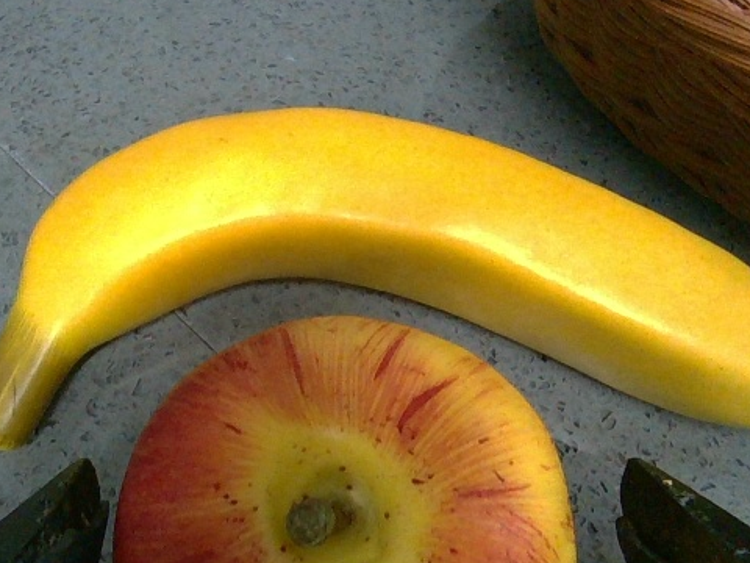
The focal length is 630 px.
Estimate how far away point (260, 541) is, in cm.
8.1
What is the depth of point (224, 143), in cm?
14.2
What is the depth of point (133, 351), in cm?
15.6
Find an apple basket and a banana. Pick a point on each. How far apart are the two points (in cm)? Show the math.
Apple basket: pixel (674, 39), depth ~ 13.9 cm
Banana: pixel (444, 219), depth ~ 13.7 cm
Difference in the image plane ~ 6.6 cm
Depth difference = 13.9 - 13.7 = 0.2 cm
Distance = sqrt(difference in the image plane**2 + depth difference**2) = sqrt(6.6**2 + 0.2**2) = 6.6 cm
